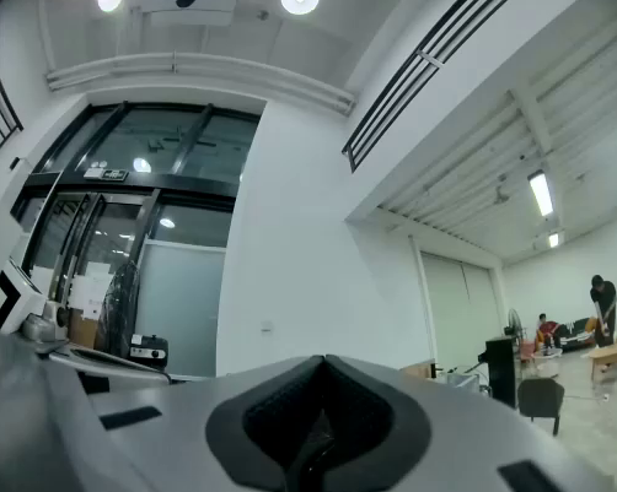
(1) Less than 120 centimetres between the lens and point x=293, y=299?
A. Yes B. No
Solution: B
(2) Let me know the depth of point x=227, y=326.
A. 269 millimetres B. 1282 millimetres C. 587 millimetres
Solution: B
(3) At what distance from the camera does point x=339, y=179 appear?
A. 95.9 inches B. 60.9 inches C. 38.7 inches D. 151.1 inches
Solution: A
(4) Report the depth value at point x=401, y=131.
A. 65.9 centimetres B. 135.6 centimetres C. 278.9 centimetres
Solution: B
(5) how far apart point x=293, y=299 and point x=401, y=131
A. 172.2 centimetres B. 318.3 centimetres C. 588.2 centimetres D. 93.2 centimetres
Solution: A
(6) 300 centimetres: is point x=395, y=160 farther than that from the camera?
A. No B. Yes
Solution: A
